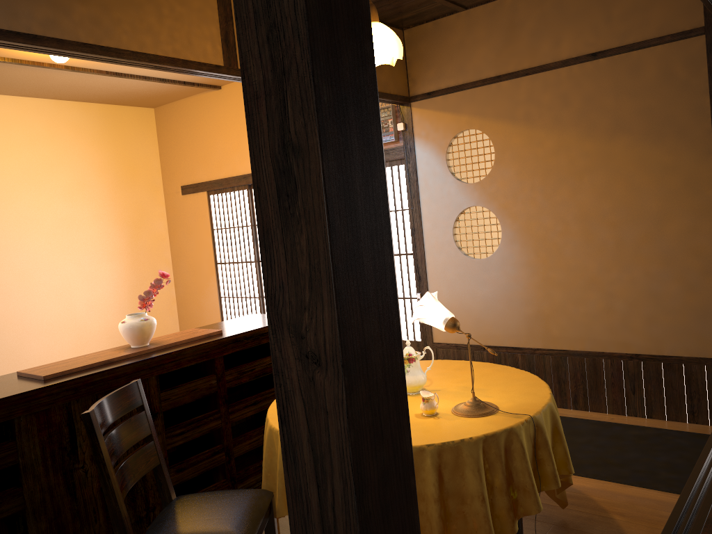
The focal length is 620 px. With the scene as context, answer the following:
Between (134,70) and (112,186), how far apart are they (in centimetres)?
169

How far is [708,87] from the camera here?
3764 millimetres

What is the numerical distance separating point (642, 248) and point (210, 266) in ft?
14.8

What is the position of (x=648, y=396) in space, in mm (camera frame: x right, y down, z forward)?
(1970, 994, 4153)

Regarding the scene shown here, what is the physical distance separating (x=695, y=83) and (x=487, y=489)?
292cm

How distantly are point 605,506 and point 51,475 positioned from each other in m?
2.59

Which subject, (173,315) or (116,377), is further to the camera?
(173,315)

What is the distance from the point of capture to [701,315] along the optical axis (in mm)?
3912

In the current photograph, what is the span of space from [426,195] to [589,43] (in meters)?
1.65

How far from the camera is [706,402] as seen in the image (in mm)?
3936

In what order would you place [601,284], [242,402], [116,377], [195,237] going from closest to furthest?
[116,377] → [242,402] → [601,284] → [195,237]

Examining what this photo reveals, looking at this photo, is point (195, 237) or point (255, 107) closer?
point (255, 107)

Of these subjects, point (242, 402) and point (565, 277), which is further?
point (565, 277)

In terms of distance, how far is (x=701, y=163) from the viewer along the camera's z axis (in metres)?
3.83

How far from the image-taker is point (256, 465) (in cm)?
350

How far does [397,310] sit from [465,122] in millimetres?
4295

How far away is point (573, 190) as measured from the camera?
14.2 feet

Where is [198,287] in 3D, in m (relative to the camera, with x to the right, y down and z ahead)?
(-1.81, 0.44, 7.08)

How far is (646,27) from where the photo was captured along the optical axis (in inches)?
155

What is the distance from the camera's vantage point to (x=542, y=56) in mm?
4367

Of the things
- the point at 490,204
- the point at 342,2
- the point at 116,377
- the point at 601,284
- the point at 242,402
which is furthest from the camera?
the point at 490,204

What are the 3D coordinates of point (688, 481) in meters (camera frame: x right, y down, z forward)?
(1.25, 0.87, 2.31)

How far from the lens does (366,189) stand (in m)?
0.67
